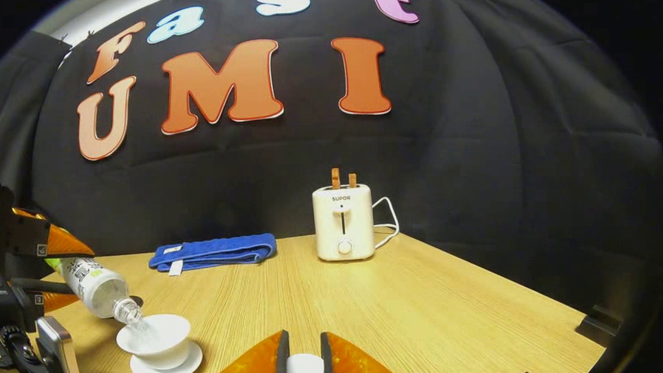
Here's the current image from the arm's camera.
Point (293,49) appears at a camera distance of 26.4in.
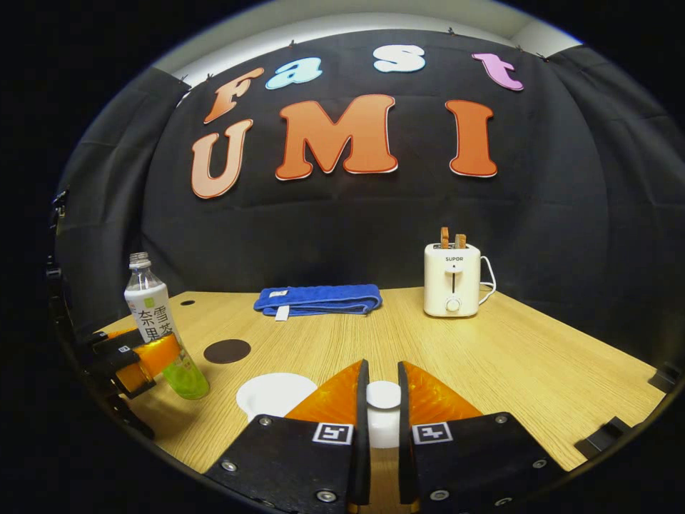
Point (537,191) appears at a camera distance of 20.3in.
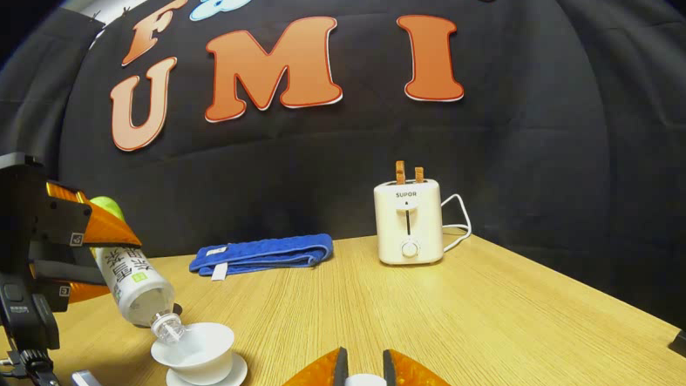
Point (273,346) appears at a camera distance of 10.2in.
